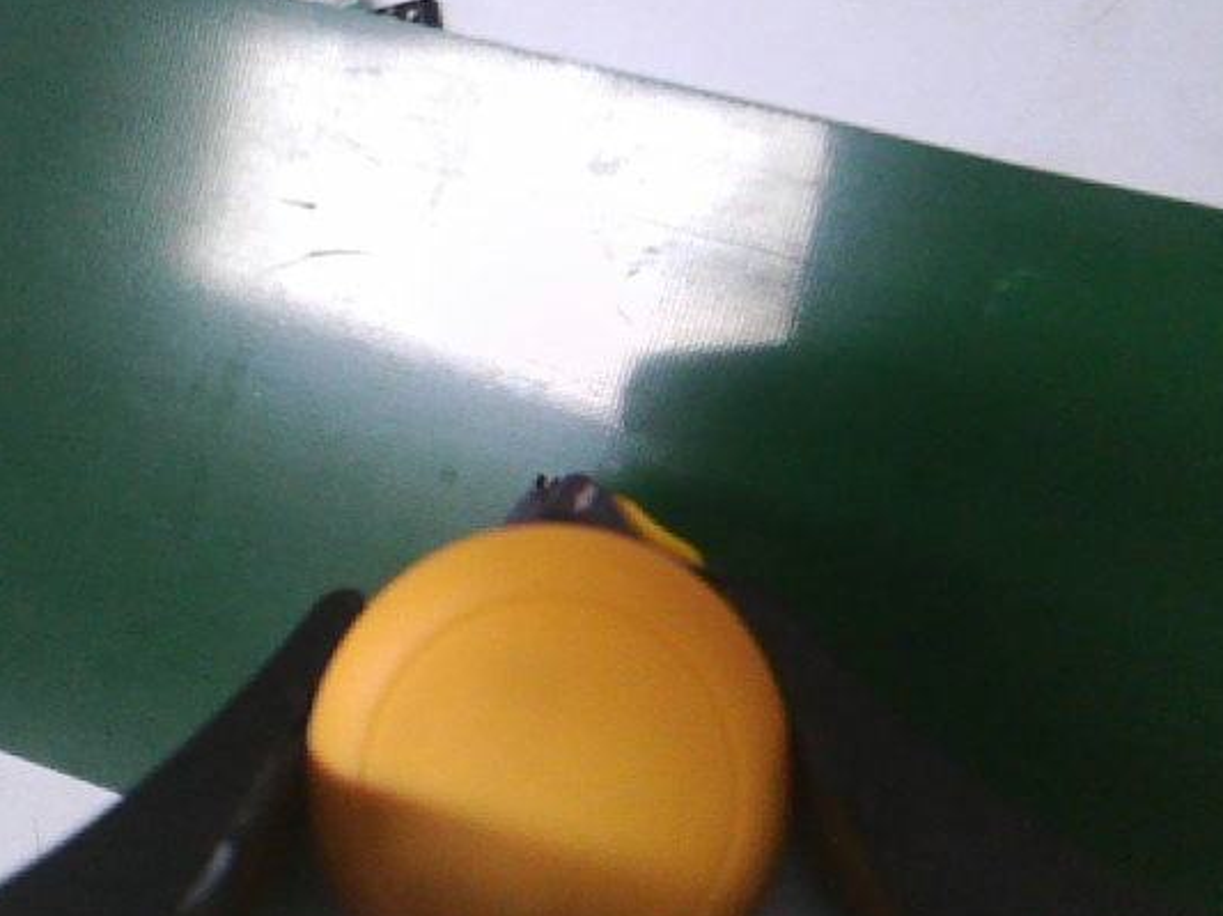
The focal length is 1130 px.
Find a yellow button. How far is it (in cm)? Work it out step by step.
Pixel: (551, 726)
Endpoints: (310, 733), (785, 733)
Size in pixels = 785 - 310 = 475 px
Real size ~ 3.6 cm
Depth = focal length * real size / size in pixels = 1130 * 3.6 / 475 = 8.6 cm
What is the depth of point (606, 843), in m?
0.08
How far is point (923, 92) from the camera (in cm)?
25.4
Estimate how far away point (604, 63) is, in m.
0.27
